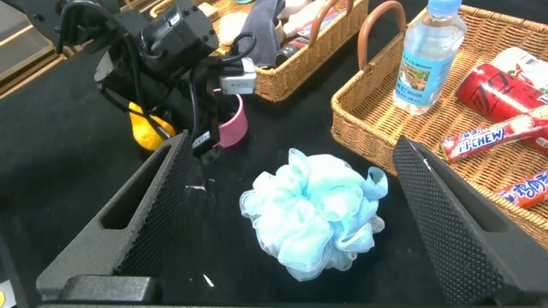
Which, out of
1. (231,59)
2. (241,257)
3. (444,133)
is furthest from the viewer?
(444,133)

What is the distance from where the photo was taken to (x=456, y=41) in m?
0.325

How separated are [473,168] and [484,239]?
35.8cm

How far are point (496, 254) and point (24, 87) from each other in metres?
0.912

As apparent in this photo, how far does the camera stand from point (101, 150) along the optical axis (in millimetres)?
505

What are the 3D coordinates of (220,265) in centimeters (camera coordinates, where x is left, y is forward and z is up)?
(6.6, 35.5, -13.9)

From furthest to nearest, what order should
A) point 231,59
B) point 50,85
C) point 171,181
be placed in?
1. point 50,85
2. point 231,59
3. point 171,181

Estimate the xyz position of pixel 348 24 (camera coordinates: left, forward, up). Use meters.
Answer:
(-0.145, 0.526, 0.252)

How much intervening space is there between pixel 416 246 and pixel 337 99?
212 millimetres

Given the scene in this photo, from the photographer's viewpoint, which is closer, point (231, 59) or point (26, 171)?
point (231, 59)

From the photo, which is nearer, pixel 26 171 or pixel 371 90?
pixel 371 90

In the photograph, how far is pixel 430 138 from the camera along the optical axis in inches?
15.79

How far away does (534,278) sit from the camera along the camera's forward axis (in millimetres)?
64

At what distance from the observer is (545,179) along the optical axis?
0.312 metres

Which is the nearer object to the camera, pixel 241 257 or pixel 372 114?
pixel 241 257

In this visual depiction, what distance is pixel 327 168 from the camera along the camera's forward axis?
0.969ft

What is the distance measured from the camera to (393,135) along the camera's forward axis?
0.415 m

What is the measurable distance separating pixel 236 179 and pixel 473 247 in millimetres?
364

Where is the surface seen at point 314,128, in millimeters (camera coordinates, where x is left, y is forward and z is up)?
(-69, 451, 45)

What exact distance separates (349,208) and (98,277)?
0.810 feet

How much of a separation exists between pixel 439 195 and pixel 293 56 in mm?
409

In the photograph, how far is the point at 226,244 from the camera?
36.8 centimetres

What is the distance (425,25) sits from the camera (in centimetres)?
32.1
